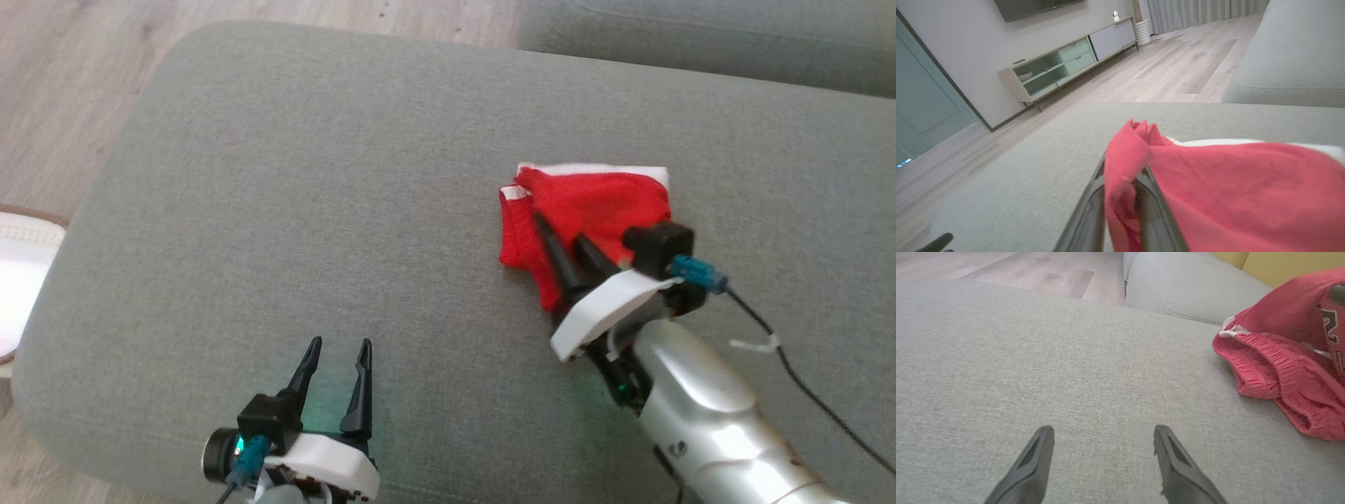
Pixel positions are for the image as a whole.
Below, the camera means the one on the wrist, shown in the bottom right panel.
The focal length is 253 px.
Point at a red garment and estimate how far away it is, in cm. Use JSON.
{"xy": [1313, 371], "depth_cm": 19.4}
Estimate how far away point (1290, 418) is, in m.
0.21
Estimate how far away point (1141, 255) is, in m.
1.29
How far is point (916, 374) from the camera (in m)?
0.19
